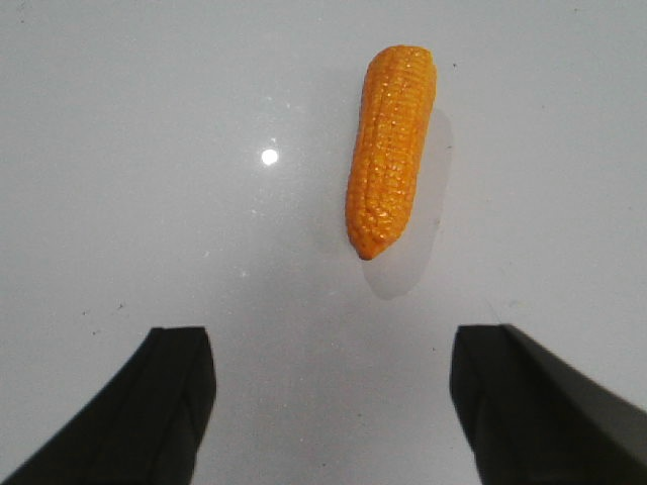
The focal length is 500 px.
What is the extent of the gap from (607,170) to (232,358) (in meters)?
0.249

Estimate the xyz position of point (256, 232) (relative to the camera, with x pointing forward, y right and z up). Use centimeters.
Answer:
(31.4, -4.0, -0.1)

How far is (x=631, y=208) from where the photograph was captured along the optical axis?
291 millimetres

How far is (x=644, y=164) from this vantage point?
301 millimetres

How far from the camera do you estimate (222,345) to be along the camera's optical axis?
11.36 inches

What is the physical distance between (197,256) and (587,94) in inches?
10.63

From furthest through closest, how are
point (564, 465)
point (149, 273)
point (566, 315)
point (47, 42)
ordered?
point (47, 42), point (149, 273), point (566, 315), point (564, 465)

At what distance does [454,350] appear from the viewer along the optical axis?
111 mm

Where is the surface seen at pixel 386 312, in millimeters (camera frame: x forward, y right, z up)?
(285, 38, -47)

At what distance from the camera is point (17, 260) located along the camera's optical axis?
32.5 cm

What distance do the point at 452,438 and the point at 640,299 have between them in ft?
0.417

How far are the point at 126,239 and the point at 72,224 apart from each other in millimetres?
41

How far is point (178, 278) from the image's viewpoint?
0.307 m

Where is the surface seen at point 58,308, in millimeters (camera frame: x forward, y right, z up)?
(309, -161, -48)

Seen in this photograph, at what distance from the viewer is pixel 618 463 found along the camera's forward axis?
67 mm

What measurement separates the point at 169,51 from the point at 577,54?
0.291 metres

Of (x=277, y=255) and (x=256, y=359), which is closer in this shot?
(x=256, y=359)

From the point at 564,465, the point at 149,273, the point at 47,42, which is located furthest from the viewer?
the point at 47,42

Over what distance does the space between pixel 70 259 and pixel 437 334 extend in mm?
232

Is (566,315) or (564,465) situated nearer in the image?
(564,465)

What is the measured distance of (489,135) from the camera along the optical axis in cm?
32.0

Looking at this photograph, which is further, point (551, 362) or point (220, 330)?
point (220, 330)

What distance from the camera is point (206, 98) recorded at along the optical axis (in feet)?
1.177
